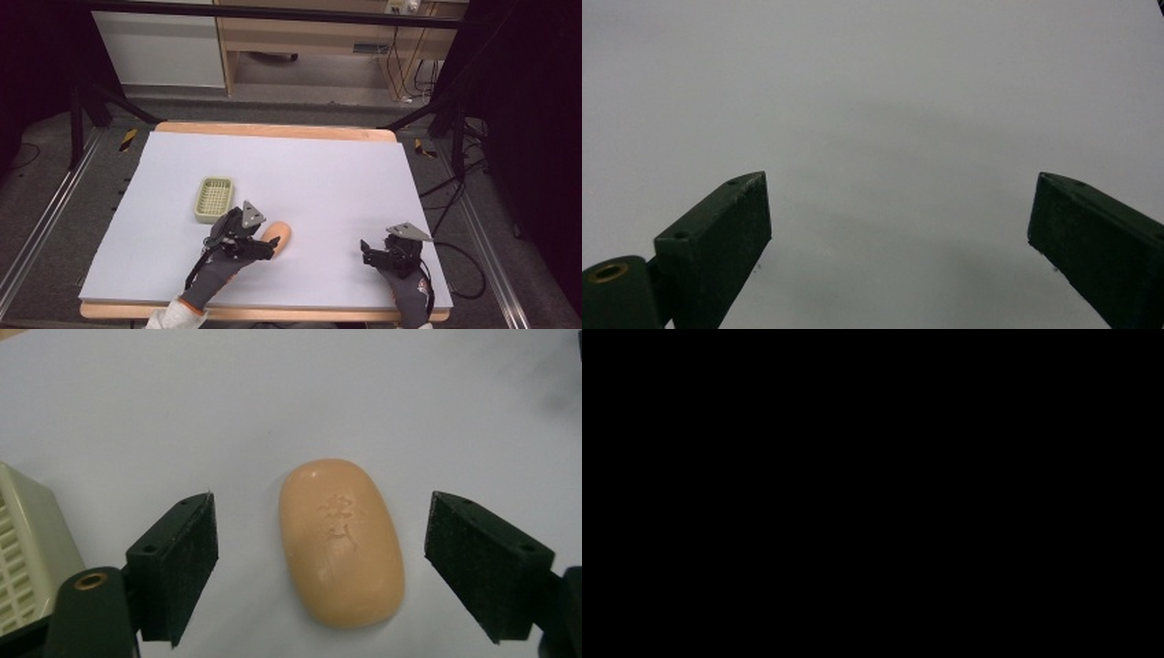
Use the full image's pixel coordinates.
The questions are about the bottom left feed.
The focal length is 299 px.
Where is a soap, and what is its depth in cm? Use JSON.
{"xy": [339, 539], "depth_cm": 14.5}
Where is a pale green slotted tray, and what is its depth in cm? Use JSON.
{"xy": [23, 549], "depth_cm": 14.1}
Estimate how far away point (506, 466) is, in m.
0.19
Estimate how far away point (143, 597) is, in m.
0.07
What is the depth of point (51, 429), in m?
0.22
